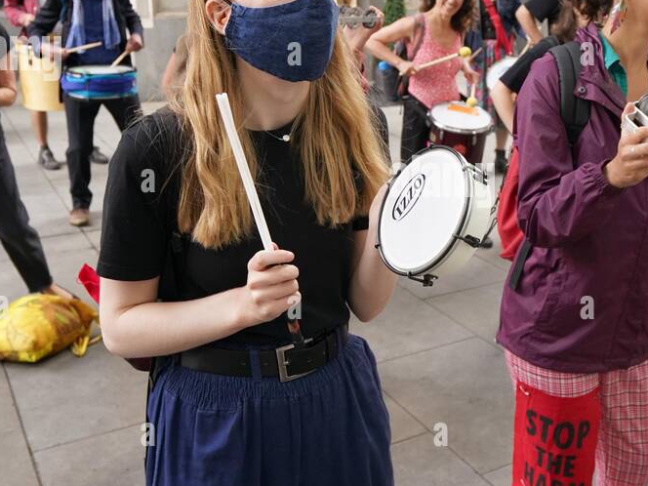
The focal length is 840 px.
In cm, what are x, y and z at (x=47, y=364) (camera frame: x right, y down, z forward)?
(-146, 65, 478)

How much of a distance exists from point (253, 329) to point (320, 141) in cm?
43

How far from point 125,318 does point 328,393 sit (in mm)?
449

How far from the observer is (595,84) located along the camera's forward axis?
2145mm

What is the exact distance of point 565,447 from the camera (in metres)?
2.33

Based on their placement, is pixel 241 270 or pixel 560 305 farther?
pixel 560 305

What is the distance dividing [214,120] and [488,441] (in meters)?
2.59

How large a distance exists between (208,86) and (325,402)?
2.33ft

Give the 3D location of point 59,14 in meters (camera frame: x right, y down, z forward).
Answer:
(-2.13, -1.87, 7.17)

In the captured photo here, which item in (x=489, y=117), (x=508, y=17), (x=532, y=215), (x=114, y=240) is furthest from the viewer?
(x=508, y=17)

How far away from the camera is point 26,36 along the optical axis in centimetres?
733

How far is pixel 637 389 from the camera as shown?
2.39 meters

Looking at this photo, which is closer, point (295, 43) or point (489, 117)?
point (295, 43)

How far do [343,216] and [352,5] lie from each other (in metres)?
5.40

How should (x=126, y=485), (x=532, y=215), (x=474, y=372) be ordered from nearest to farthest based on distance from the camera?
(x=532, y=215) < (x=126, y=485) < (x=474, y=372)

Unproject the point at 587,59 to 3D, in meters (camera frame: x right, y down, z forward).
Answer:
(0.71, -0.50, 2.19)

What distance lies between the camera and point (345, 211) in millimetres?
1858

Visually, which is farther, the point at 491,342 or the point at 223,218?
the point at 491,342

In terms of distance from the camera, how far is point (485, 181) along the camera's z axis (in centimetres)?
166

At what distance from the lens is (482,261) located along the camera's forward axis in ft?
20.7

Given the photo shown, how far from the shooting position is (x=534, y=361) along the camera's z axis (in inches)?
91.3

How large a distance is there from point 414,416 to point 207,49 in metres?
2.73

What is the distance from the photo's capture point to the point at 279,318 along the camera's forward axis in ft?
5.93
